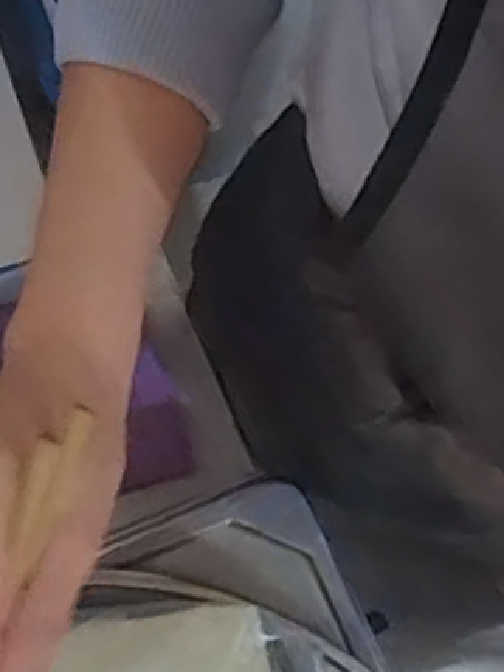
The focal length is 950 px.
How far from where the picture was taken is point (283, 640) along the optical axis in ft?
1.49

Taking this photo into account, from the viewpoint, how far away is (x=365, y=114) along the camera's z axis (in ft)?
1.00

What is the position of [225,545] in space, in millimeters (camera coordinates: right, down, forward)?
(-18, 120, 582)

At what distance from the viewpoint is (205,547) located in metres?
0.58

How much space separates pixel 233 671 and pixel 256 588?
5.14 inches

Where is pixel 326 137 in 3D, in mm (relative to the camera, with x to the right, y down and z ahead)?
(26, -70, 336)

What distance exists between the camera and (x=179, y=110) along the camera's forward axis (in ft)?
1.19

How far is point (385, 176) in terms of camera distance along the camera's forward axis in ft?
0.81

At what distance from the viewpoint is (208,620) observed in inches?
17.74

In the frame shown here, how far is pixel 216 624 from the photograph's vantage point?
0.45 meters

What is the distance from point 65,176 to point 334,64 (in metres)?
0.11

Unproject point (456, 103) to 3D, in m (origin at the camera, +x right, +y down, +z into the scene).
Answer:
(0.048, -0.056, 0.229)

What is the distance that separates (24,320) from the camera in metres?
0.35

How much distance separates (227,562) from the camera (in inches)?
22.83

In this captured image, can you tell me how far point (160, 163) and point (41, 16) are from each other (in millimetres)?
418
